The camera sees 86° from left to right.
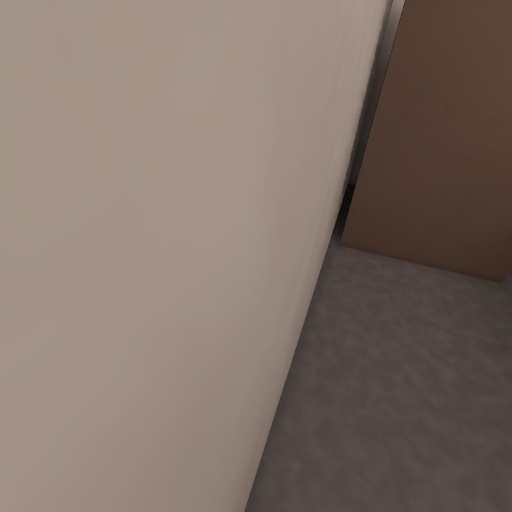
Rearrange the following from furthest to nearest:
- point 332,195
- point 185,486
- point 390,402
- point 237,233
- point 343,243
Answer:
point 343,243, point 390,402, point 332,195, point 185,486, point 237,233

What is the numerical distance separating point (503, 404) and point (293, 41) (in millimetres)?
1029

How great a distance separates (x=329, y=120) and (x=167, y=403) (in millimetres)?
322

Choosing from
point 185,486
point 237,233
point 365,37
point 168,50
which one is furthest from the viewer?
point 365,37

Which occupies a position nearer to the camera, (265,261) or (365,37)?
(265,261)

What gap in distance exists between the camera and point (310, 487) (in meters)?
0.597

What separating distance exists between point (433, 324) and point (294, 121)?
3.364 ft

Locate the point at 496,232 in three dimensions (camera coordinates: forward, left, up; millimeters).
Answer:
(1010, -890, 87)

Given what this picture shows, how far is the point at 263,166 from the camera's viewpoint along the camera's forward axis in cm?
13.9

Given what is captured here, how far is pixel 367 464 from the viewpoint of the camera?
0.632 m

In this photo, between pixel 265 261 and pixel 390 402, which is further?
pixel 390 402

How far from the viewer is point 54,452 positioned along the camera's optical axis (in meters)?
0.058

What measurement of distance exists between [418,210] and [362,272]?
320 mm

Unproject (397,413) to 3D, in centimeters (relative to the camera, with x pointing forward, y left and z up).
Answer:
(71.9, -37.3, -41.5)

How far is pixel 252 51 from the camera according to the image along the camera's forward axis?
9.7 centimetres

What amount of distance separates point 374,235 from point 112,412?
1.259 m

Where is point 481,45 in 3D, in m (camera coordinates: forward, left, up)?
(0.752, -0.621, 0.580)

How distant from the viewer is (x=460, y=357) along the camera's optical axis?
85.0 centimetres

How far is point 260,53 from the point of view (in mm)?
103

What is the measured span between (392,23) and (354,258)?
3.779ft

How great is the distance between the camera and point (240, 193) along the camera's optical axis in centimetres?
11.9

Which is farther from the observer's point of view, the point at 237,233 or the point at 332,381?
the point at 332,381

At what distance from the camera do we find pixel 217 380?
156 mm
